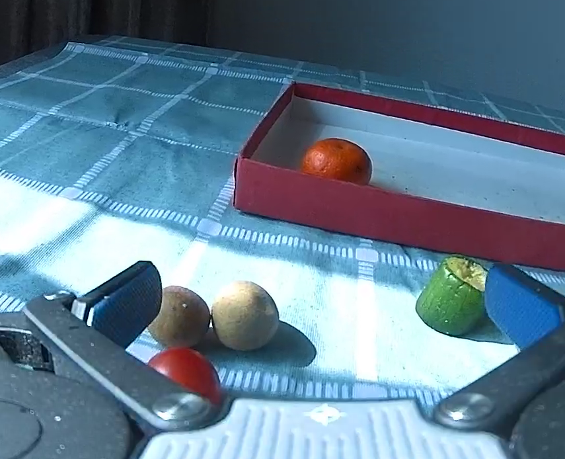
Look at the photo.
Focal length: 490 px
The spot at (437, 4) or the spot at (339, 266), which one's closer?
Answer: the spot at (339, 266)
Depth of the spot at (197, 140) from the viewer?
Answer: 37.6 cm
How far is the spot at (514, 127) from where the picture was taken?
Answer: 41.6 cm
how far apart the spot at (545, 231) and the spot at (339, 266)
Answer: 12.2 cm
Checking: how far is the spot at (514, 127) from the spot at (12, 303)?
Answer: 42.1 cm
